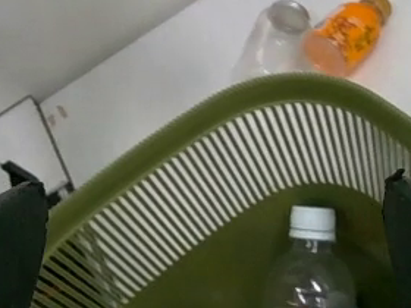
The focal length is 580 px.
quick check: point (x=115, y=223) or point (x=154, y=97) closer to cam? point (x=115, y=223)
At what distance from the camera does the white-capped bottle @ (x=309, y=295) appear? about 38.0 cm
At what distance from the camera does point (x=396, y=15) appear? about 70.0 cm
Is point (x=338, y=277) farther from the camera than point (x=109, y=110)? no
